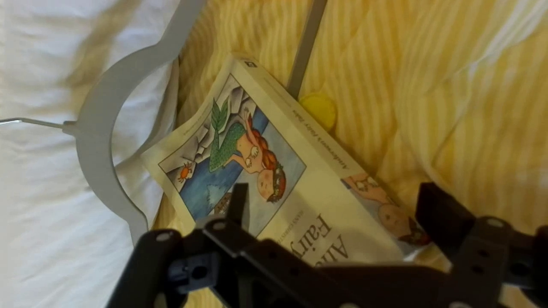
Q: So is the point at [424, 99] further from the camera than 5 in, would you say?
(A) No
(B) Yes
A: B
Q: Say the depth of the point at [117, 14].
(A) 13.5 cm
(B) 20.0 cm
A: B
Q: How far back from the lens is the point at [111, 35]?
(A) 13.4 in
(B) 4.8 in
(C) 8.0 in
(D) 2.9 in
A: C
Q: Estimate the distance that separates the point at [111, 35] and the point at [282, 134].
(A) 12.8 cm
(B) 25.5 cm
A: A
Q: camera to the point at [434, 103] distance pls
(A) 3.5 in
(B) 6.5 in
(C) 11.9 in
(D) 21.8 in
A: B
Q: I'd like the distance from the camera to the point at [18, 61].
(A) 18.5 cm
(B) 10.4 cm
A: A
